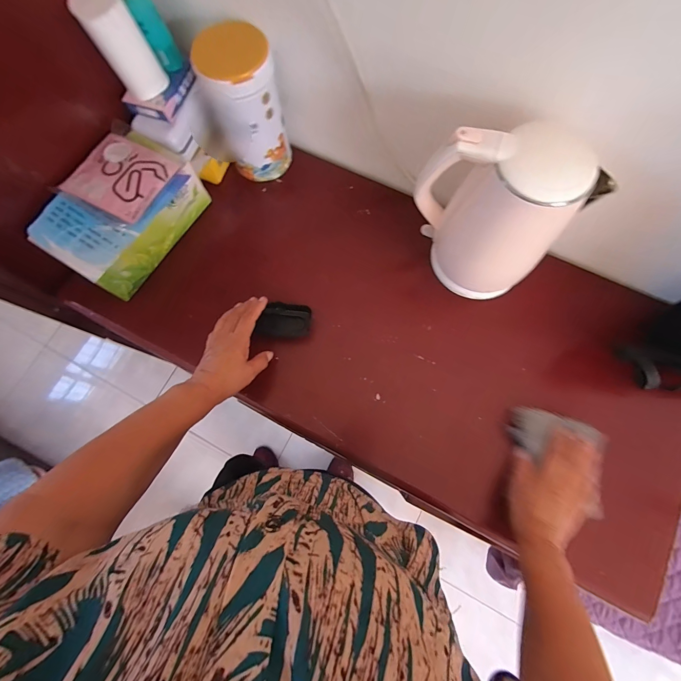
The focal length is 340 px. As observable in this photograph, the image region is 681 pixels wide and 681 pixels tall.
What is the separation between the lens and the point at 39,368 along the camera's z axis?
50.04 inches

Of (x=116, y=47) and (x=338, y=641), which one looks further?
(x=116, y=47)

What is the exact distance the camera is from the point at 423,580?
0.35 meters

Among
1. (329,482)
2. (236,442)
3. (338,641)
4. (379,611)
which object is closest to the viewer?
(338,641)

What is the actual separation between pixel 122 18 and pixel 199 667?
66.6 centimetres

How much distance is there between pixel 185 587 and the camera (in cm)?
20.7

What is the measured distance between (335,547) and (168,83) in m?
0.66

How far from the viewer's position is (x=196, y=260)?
745 mm

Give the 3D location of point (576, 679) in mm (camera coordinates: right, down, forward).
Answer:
(207, 298, 295)

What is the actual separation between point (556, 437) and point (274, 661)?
444 mm

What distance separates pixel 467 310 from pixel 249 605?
612 mm

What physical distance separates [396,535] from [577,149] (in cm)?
46.2

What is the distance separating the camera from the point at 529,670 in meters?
0.33

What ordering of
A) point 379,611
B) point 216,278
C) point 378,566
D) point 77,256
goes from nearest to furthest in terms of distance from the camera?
point 379,611
point 378,566
point 77,256
point 216,278

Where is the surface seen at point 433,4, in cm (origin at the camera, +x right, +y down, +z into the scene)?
(11.9, -42.8, 42.8)

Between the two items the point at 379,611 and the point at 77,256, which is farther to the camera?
the point at 77,256

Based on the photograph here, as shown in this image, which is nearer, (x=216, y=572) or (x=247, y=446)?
(x=216, y=572)

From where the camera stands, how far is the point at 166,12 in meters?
0.52

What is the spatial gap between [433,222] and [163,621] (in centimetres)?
52.2

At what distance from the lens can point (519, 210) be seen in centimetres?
40.4

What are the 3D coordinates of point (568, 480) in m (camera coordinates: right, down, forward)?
(0.304, 0.187, 0.449)

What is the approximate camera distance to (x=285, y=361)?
0.55 m

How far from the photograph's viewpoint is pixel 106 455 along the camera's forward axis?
0.33 metres
